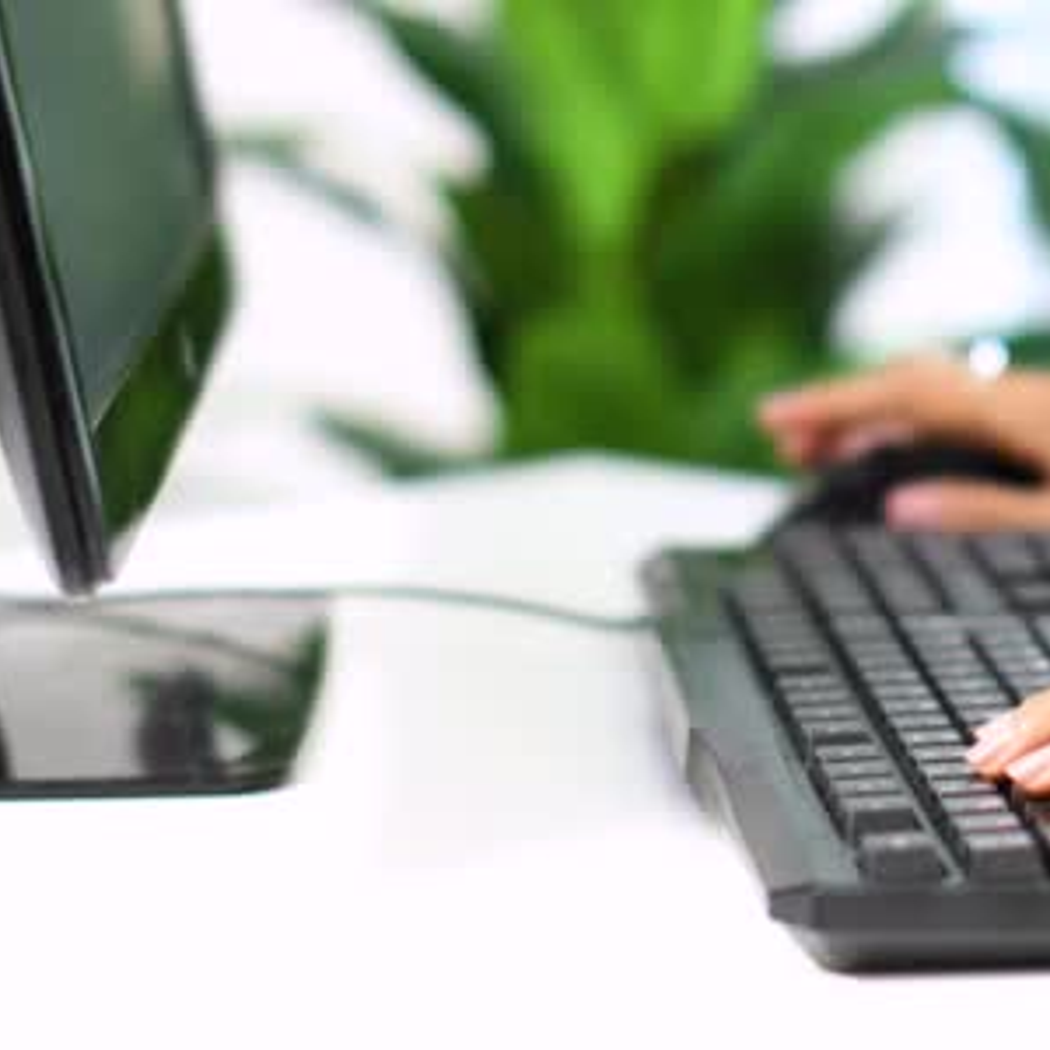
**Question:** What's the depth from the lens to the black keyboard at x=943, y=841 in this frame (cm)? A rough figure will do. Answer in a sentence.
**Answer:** From the lens, the black keyboard at x=943, y=841 is about 112cm away.

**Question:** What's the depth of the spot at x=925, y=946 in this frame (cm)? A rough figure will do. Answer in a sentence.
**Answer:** From the lens, the spot at x=925, y=946 is about 110cm away.

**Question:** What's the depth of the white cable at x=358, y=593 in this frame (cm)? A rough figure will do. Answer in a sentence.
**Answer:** From the lens, the white cable at x=358, y=593 is about 150cm away.

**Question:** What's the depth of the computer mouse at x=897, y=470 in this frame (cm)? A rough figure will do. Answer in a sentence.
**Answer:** From the lens, the computer mouse at x=897, y=470 is about 161cm away.

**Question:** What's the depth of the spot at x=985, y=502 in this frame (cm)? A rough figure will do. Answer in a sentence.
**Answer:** From the lens, the spot at x=985, y=502 is about 158cm away.

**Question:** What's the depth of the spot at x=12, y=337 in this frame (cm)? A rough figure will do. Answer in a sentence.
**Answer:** From the lens, the spot at x=12, y=337 is about 115cm away.

